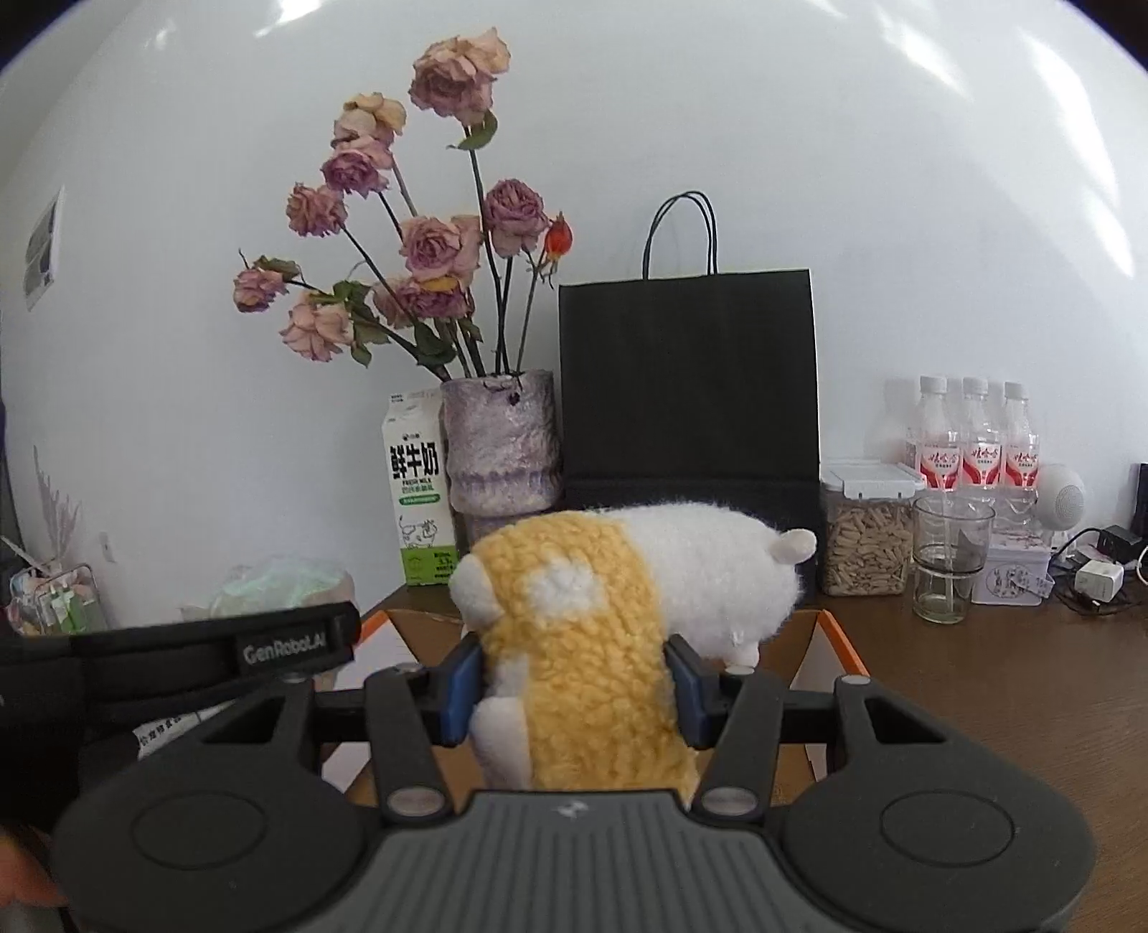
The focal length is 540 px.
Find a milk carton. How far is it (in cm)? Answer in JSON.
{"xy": [419, 503], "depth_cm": 62.0}
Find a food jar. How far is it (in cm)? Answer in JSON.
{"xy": [865, 531], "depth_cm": 48.0}
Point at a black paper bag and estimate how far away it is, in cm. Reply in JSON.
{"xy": [689, 388], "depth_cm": 49.8}
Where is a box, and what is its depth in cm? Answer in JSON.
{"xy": [835, 641], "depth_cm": 30.0}
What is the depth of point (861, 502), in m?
0.47
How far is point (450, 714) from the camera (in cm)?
9.5
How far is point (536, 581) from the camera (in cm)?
12.2
